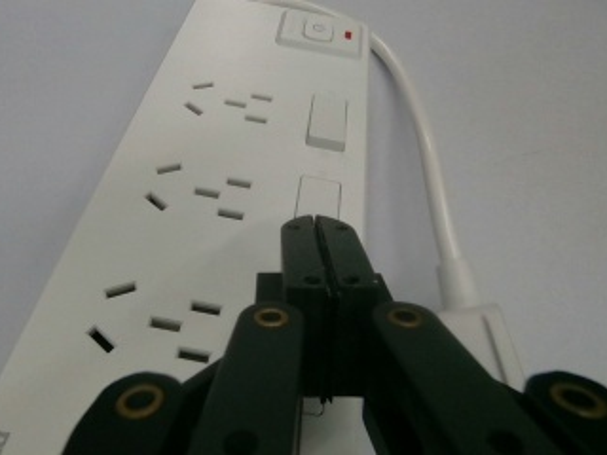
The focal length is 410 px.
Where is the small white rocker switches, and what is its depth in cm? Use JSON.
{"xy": [325, 120], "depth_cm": 15.5}
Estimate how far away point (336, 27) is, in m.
0.191
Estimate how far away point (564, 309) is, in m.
0.149
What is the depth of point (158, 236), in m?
0.120
